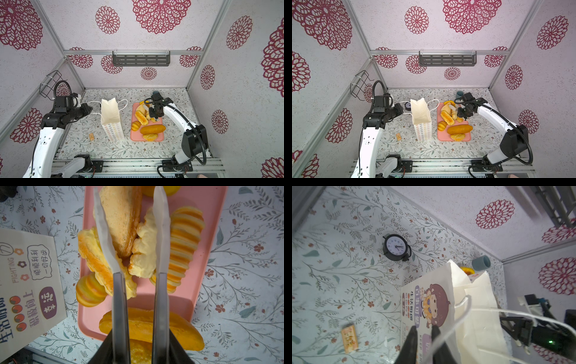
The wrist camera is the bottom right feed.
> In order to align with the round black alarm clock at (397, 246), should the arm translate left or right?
Left
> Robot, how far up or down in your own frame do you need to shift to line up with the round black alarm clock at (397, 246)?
Up: 8 mm
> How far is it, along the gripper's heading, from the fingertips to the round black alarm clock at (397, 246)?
Roughly 313 mm
